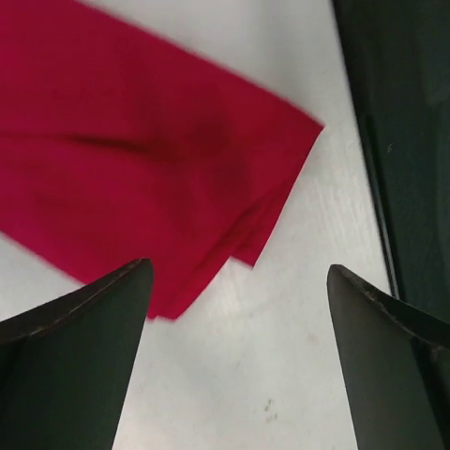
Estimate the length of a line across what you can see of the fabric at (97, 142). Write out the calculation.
True size ≈ 16.9 cm
Edge pixels: (41, 256), (151, 36)
Size in the image = √((151 - 41)² + (256 - 36)²) = 246 px
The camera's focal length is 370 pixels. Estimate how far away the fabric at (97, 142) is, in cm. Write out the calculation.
Depth = focal length · true size / size in the image = 370 · 16.9 / 246 = 25.4 cm
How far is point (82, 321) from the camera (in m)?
0.092
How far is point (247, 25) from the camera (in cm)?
23.0
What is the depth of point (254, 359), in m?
0.294
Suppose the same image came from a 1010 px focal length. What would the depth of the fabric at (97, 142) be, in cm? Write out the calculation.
Depth = focal length · true size / size in the image = 1010 · 16.9 / 246 = 69.4 cm
